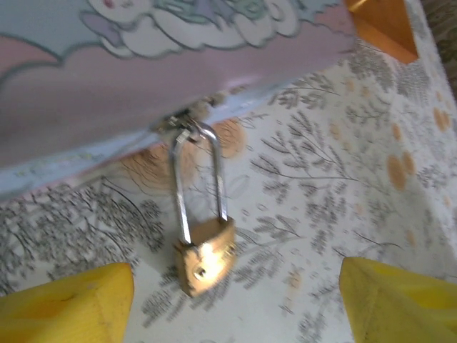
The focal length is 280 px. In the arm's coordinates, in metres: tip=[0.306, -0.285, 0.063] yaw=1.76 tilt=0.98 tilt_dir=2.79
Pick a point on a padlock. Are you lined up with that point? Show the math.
Padlock: pixel (205, 248)
Going straight down, the gripper lands at: (195, 273)
Error right in the image ≈ 0.001 m
Error up in the image ≈ 0.010 m
Image right, in the arm's axes = (cos(yaw), sin(yaw)) = (cos(1.76), sin(1.76)) = (-0.188, 0.982)
Image up, in the arm's axes = (-sin(yaw), cos(yaw)) = (-0.982, -0.188)
Move = error right * image right + error up * image up = 0.001 * (-0.188, 0.982) + 0.010 * (-0.982, -0.188) = (-0.010, -0.001) m
Target = tip + move = (0.306, -0.285) + (-0.010, -0.001) = (0.296, -0.286) m
Length of the move = sqrt((-0.010)^2 + (-0.001)^2) = 0.010 m
Lined up (within 0.02 m)? 0.010 < 0.02, so yes
